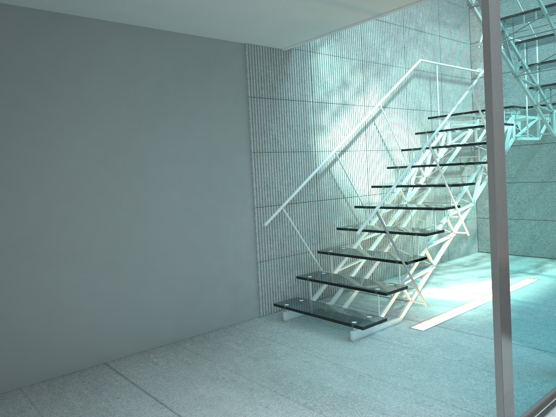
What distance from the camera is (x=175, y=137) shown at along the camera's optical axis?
3117 millimetres

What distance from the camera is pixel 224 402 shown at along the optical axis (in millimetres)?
2242

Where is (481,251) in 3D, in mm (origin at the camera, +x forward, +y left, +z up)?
(5628, -2384, -700)

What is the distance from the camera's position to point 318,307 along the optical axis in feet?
10.9

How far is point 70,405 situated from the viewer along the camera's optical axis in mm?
2294

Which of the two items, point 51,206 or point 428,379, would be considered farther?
point 51,206

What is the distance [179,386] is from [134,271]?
80 cm

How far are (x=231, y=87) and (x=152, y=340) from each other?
178 cm

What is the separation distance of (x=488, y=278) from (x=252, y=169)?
2439 millimetres

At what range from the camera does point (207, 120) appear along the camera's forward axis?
10.7 feet

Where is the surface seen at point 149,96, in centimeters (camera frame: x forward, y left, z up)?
(300, 80, 59)

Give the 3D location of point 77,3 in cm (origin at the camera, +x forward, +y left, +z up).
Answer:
(254, 106, 99)

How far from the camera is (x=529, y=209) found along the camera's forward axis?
1.94 m

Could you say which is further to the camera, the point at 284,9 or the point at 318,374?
the point at 284,9

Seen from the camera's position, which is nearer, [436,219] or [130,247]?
[130,247]

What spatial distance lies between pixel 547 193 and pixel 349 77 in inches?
95.4

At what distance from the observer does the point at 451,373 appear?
242 centimetres

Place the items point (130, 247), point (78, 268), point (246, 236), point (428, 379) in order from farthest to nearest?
point (246, 236)
point (130, 247)
point (78, 268)
point (428, 379)

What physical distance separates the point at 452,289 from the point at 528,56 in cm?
253

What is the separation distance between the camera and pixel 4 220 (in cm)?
248

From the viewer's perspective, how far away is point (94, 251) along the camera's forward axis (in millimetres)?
2777

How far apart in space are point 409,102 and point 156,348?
3302 mm

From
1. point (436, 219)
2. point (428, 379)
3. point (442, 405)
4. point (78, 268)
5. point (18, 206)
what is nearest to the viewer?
point (442, 405)
